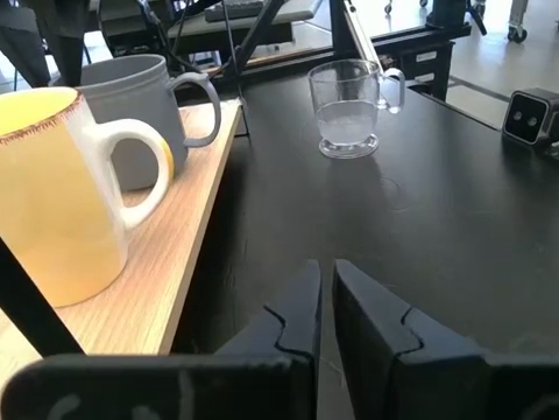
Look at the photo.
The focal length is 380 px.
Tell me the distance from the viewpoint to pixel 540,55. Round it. 306 cm
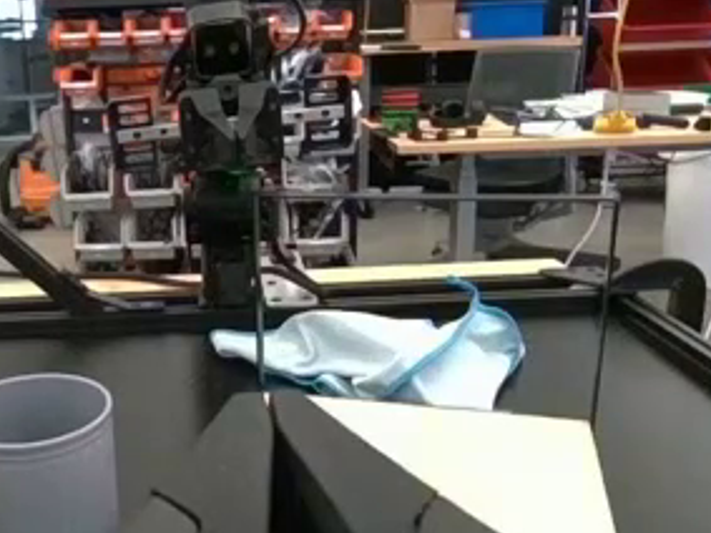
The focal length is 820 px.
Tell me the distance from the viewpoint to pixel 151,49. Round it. 218 cm
